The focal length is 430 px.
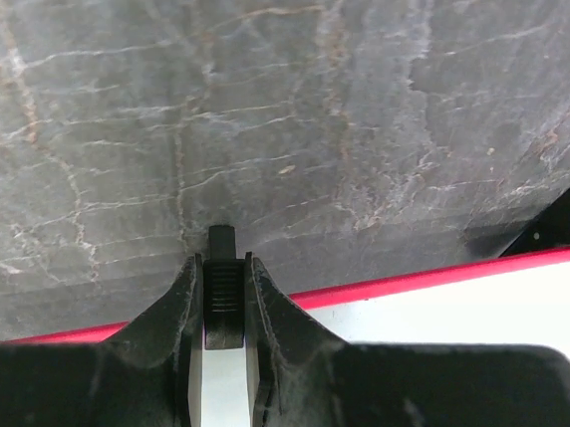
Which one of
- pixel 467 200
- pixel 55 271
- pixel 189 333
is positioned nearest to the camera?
pixel 189 333

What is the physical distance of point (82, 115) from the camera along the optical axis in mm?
96

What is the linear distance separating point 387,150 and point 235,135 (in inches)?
2.02

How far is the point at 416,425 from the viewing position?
0.032 m

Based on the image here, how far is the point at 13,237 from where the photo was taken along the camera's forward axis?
120mm

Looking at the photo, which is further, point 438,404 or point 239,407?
point 239,407

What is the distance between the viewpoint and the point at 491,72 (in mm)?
126

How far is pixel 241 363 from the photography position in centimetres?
19.3

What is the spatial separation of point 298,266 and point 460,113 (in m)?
0.087

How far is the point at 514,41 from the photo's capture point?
119 mm

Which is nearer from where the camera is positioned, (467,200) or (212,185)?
(212,185)

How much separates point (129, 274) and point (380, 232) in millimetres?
102

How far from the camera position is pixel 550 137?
0.530 ft

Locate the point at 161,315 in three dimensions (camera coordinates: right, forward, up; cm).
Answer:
(-2.6, 9.0, -2.2)

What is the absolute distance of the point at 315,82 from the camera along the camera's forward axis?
0.359 feet

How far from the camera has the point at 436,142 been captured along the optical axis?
5.70 inches

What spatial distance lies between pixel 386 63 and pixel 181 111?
0.052 metres

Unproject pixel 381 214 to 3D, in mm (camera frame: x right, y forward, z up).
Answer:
(36, 171, 0)

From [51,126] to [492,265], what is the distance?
172mm

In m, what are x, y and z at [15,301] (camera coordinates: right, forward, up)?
(-0.099, 0.147, -0.032)

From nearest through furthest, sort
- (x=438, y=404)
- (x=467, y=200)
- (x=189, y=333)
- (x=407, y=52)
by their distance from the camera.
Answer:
(x=438, y=404) < (x=189, y=333) < (x=407, y=52) < (x=467, y=200)

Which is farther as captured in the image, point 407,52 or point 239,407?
point 239,407

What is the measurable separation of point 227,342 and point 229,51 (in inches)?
3.50
